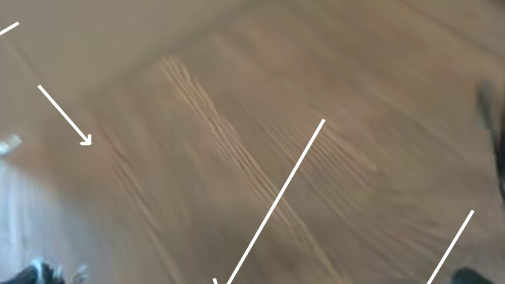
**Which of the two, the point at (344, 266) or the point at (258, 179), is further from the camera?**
The point at (258, 179) is the more distant one.

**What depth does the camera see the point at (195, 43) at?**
Roughly 0.957 m.

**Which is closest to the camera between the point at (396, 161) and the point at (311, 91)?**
The point at (396, 161) is nearer the lens.

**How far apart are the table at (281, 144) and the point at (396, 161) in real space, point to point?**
I get 0.165 m.

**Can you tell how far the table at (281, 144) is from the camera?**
It's roughly 0.732 m from the lens.

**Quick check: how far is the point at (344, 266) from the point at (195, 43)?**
They're about 0.544 m apart.

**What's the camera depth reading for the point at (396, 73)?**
It's about 0.757 m away.

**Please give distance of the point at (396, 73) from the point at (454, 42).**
Around 0.107 m.

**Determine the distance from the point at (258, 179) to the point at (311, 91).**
Close to 0.177 m.

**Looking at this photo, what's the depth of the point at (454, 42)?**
Somewhere near 0.764 m.

